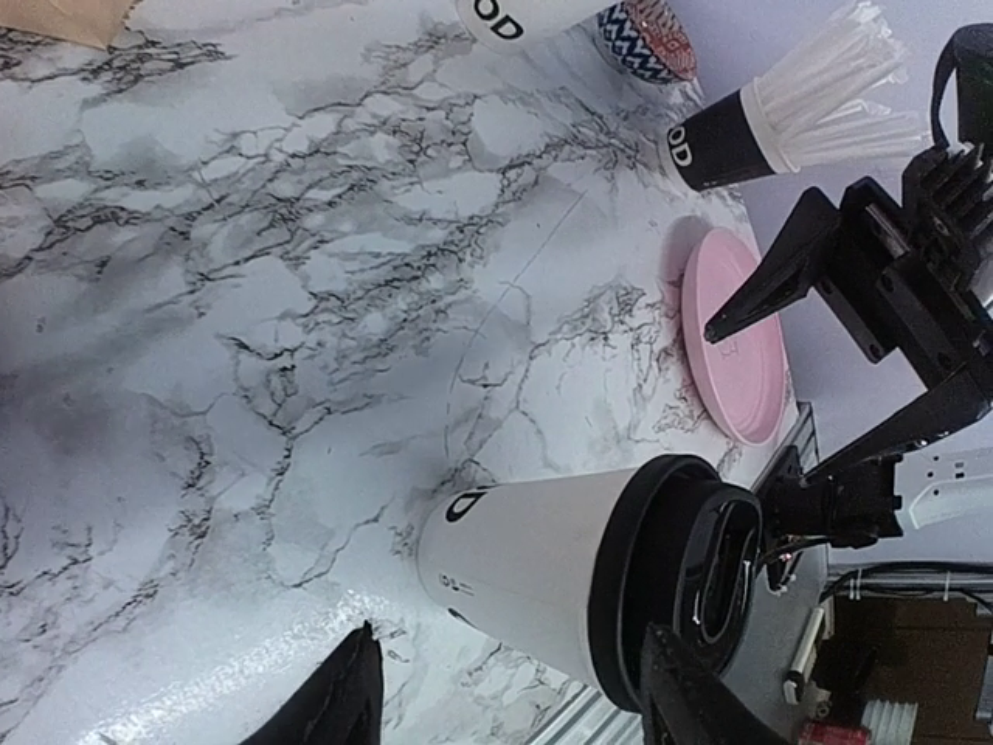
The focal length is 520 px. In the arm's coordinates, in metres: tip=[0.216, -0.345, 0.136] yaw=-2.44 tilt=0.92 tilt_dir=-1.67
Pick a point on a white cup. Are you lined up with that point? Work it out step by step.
White cup: at (505, 24)
Where the gripper would land if it went straight down: (291, 559)
Offset right in the image ≈ 0.093 m
Offset up in the image ≈ 0.301 m
Image right, in the arm's axes = (cos(yaw), sin(yaw)) = (cos(-2.44), sin(-2.44)) = (-0.764, -0.645)
Image up, in the arm's axes = (-sin(yaw), cos(yaw)) = (0.645, -0.764)
Move = offset right × image right + offset up × image up = 0.093 × (-0.764, -0.645) + 0.301 × (0.645, -0.764) = (0.123, -0.290) m
Goal = tip + move = (0.216, -0.345) + (0.123, -0.290) = (0.339, -0.635) m
Length of the move = √(0.123² + (-0.290)²) = 0.315 m
Lined up (within 0.02 m)? 0.315 ≥ 0.02, so no
